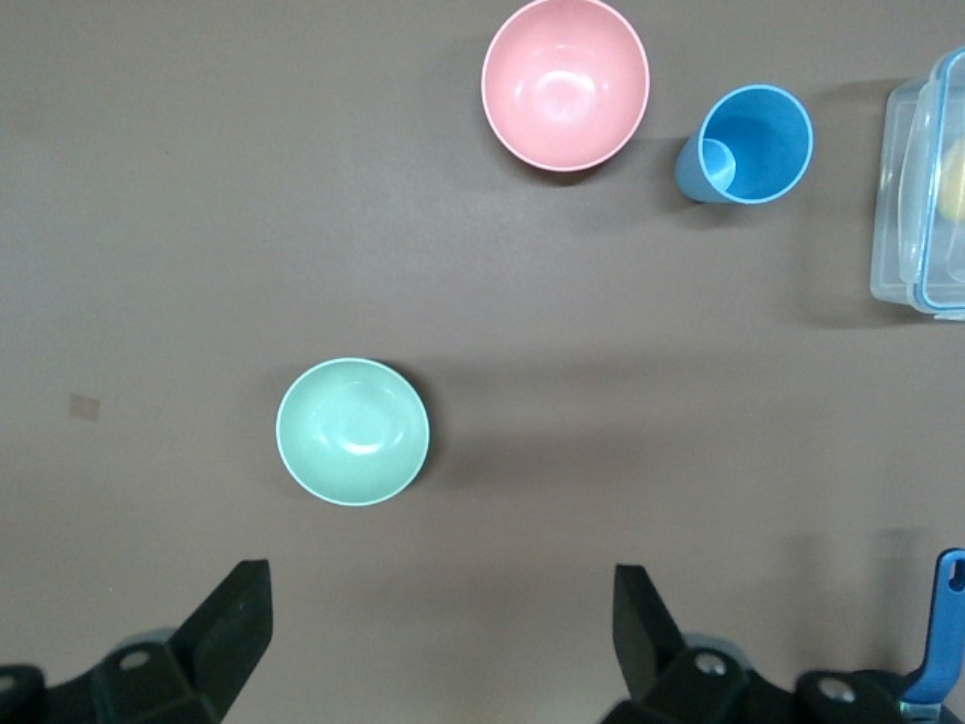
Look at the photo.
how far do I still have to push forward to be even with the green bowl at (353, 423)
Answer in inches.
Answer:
15.5 inches
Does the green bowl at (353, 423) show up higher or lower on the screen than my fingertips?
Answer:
higher
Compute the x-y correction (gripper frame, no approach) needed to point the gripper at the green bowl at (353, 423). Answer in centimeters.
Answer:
11.3 centimeters left and 4.2 centimeters down
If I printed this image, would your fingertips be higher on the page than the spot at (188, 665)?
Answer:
yes
